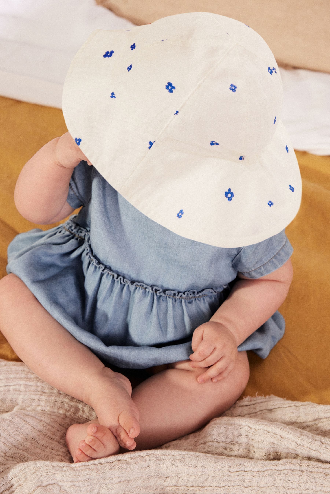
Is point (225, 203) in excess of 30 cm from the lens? yes
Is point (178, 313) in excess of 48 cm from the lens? yes
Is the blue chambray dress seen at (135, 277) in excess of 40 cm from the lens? yes
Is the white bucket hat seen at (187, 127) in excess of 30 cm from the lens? yes
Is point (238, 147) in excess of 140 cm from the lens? no
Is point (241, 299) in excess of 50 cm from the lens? yes
